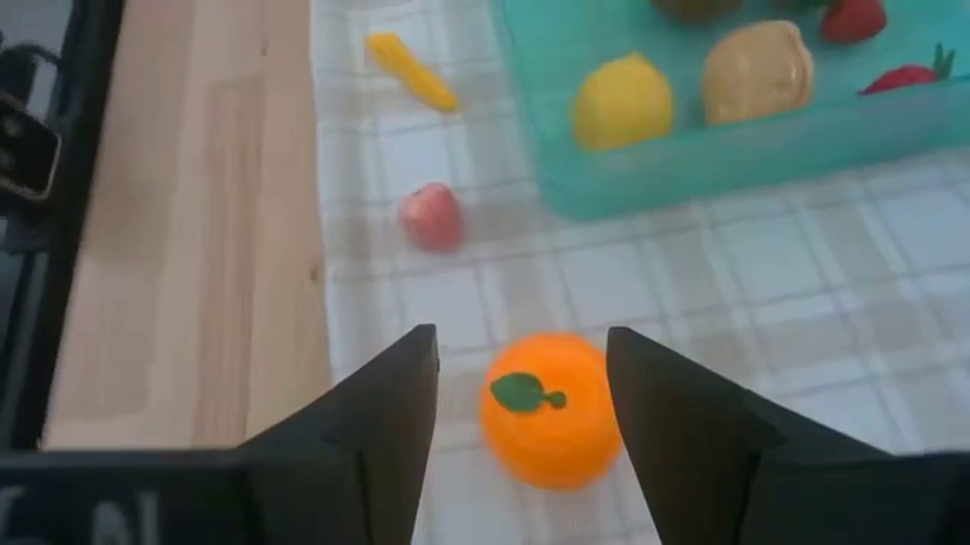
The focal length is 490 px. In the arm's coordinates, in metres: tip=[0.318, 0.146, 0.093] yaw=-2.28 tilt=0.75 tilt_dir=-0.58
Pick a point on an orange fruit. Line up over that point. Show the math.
Orange fruit: pixel (550, 430)
Going straight down, the gripper lands at: (533, 390)
Offset right in the picture ≈ 0.005 m
Offset up in the picture ≈ -0.012 m
Picture right, in the arm's axes = (cos(yaw), sin(yaw)) = (cos(-2.28), sin(-2.28)) = (-0.651, -0.759)
Picture up, in the arm's axes = (-sin(yaw), cos(yaw)) = (0.759, -0.651)
Move = offset right × picture right + offset up × picture up = 0.005 × (-0.651, -0.759) + (-0.012) × (0.759, -0.651) = (-0.012, 0.004) m
Target = tip + move = (0.318, 0.146) + (-0.012, 0.004) = (0.306, 0.150) m
Distance to move = √((-0.012)² + 0.004²) = 0.013 m
Already lined up (within 0.02 m)? 0.013 < 0.02, so yes
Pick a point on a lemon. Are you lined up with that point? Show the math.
Lemon: pixel (625, 99)
Going straight down, the gripper lands at: (533, 390)
Offset right in the picture ≈ 0.041 m
Offset up in the picture ≈ 0.117 m
Picture right, in the arm's axes = (cos(yaw), sin(yaw)) = (cos(-2.28), sin(-2.28)) = (-0.651, -0.759)
Picture up, in the arm's axes = (-sin(yaw), cos(yaw)) = (0.759, -0.651)
Move = offset right × picture right + offset up × picture up = 0.041 × (-0.651, -0.759) + 0.117 × (0.759, -0.651) = (0.062, -0.107) m
Target = tip + move = (0.318, 0.146) + (0.062, -0.107) = (0.380, 0.039) m
Distance to move = √(0.062² + (-0.107)²) = 0.124 m
Lined up (within 0.02 m)? 0.124 ≥ 0.02, so no
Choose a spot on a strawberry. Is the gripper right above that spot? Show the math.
Strawberry: pixel (854, 21)
Going straight down, the gripper lands at: (533, 390)
Offset right in the picture ≈ 0.160 m
Offset up in the picture ≈ 0.178 m
Picture right, in the arm's axes = (cos(yaw), sin(yaw)) = (cos(-2.28), sin(-2.28)) = (-0.651, -0.759)
Picture up, in the arm's axes = (-sin(yaw), cos(yaw)) = (0.759, -0.651)
Move = offset right × picture right + offset up × picture up = 0.160 × (-0.651, -0.759) + 0.178 × (0.759, -0.651) = (0.031, -0.237) m
Target = tip + move = (0.318, 0.146) + (0.031, -0.237) = (0.349, -0.091) m
Distance to move = √(0.031² + (-0.237)²) = 0.239 m
Lined up (within 0.02 m)? 0.239 ≥ 0.02, so no
